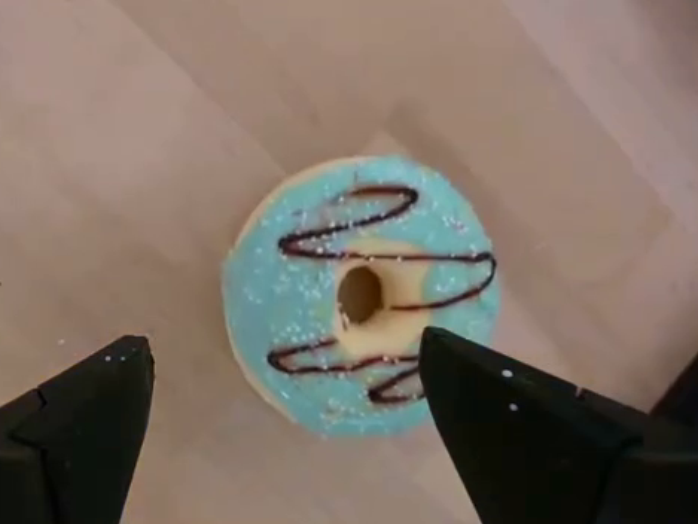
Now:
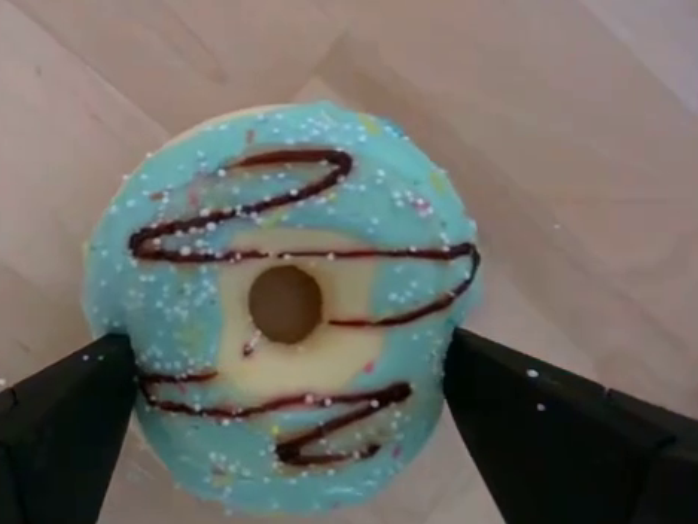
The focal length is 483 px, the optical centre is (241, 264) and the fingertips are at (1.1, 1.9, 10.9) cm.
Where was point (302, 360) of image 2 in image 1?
[380, 332]
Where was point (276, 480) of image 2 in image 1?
[367, 414]
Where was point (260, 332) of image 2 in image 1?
[345, 313]
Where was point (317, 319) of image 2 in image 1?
[378, 305]
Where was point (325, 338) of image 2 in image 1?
[391, 318]
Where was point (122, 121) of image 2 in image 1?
[245, 151]
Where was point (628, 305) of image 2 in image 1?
[584, 308]
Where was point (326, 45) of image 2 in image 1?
[391, 108]
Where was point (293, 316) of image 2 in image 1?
[358, 303]
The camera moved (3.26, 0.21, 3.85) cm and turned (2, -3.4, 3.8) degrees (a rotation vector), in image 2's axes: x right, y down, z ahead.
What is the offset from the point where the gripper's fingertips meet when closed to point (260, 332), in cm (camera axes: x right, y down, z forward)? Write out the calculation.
Match in image 1: (345, 313)
Lens distortion: small
Without the rotation = (345, 313) rotated by (-2, 3.4, -3.8) degrees = (380, 323)
Shift in x = 380 - 260 = 120 px
Pixels from centre = 380 - 241 = 139 px
Depth = (focal length * move right - pixels from centre * move ahead) / shift = (483 * 3.26 - 139 * 3.85) / 120 = (1574.58 - 535.15) / 120 = 1039.43 / 120 = 8.7 cm
Right of the camera = (x - centre x) * depth / focal length = (260 - 241) * 8.7 / 483 = 0.3 cm
Down from the camera = (y - centre y) * depth / focal length = (332 - 264) * 8.7 / 483 = 1.2 cm
From the fingertips = (right, down, depth) - fingertips = (0.3, 1.2, 8.7) - (1.1, 1.9, 10.9) = (-0.8, -0.7, -2.2) cm
Would closing now pinch that exact spot? maybe
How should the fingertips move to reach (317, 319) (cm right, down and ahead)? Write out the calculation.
Match in image 1: (378, 305)
Lens distortion: small
Without the rotation = (378, 305) rotated by (-2, 3.4, -3.8) degrees = (413, 313)
Shift in x = 413 - 317 = 96 px
Pixels from centre = 413 - 241 = 172 px
Depth = (focal length * move right - pixels from centre * move ahead) / shift = (483 * 3.26 - 172 * 3.85) / 96 = (1574.58 - 662.2) / 96 = 912.38 / 96 = 9.5 cm
Right of the camera = (x - centre x) * depth / focal length = (317 - 241) * 9.5 / 483 = 1.5 cm
Down from the camera = (y - centre y) * depth / focal length = (319 - 264) * 9.5 / 483 = 1.1 cm
From the fingertips = (right, down, depth) - fingertips = (1.5, 1.1, 9.5) - (1.1, 1.9, 10.9) = (0.4, -0.8, -1.4) cm
Would closing now pinch that exact spot? maybe
